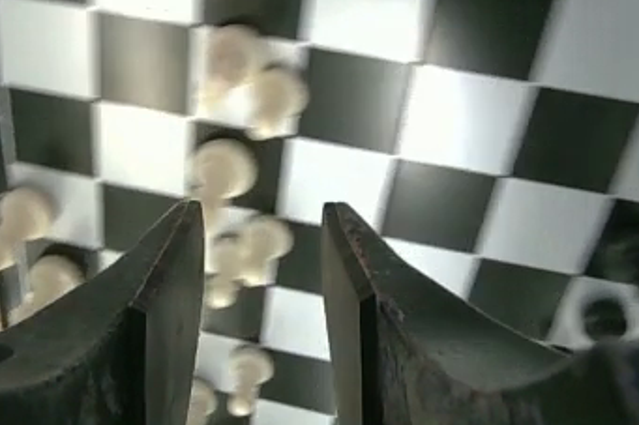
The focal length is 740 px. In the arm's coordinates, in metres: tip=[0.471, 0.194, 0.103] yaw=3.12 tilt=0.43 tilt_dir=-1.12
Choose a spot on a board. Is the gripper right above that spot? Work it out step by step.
Board: pixel (503, 79)
Going straight down, the gripper lands at: (313, 74)
Gap right in the picture ≈ 0.053 m
Gap up in the picture ≈ 0.003 m
Picture right, in the arm's axes = (cos(yaw), sin(yaw)) = (cos(3.12), sin(3.12)) = (-1.000, 0.022)
Picture up, in the arm's axes = (-sin(yaw), cos(yaw)) = (-0.022, -1.000)
Move = gap right · picture right + gap up · picture up = 0.053 · (-1.000, 0.022) + 0.003 · (-0.022, -1.000) = (-0.053, -0.002) m
Goal = tip + move = (0.471, 0.194) + (-0.053, -0.002) = (0.418, 0.192) m
Distance to move = √((-0.053)² + (-0.002)²) = 0.053 m
Lined up (within 0.02 m)? 0.053 ≥ 0.02, so no
